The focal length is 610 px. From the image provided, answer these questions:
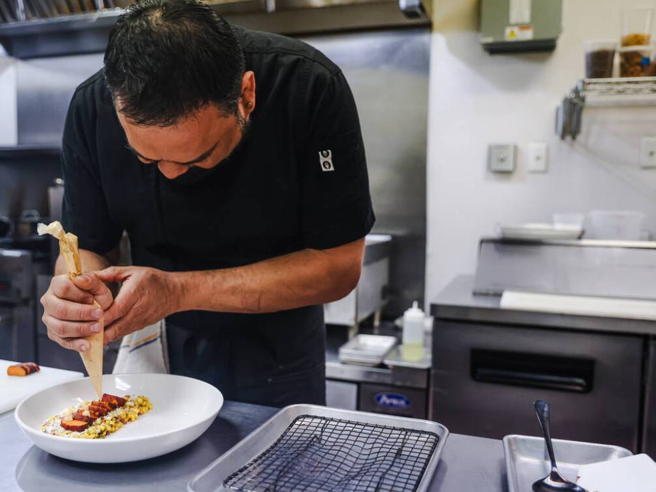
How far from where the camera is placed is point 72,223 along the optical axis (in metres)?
1.45

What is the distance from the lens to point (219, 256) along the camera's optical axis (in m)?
1.45

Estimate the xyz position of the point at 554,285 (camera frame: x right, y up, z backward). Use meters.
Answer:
(0.82, -0.14, -2.23)

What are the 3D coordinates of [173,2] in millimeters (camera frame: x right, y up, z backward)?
(-266, 418, -1033)

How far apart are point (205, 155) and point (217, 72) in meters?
0.17

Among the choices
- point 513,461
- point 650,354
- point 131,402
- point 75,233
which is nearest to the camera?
point 513,461

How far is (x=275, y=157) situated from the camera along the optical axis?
137 cm

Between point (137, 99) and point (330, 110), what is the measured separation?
50 cm

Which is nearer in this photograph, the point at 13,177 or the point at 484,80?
the point at 484,80

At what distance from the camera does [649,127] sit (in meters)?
2.58

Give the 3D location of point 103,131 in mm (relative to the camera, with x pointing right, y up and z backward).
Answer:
(-517, 264, -1378)

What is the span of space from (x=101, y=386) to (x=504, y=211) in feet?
6.97

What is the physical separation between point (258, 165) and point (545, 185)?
175 centimetres

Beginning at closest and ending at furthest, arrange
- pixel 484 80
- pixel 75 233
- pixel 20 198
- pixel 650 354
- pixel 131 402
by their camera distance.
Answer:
pixel 131 402
pixel 75 233
pixel 650 354
pixel 484 80
pixel 20 198

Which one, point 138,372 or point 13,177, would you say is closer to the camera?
point 138,372

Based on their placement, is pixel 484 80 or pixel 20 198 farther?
pixel 20 198

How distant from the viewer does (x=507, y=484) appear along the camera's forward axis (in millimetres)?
869

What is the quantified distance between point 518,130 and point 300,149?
65.3 inches

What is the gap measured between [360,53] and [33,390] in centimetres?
224

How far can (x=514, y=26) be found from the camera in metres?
2.52

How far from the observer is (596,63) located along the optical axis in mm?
2328

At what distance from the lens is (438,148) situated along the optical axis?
2.85 meters

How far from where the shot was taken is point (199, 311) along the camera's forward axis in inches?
57.7
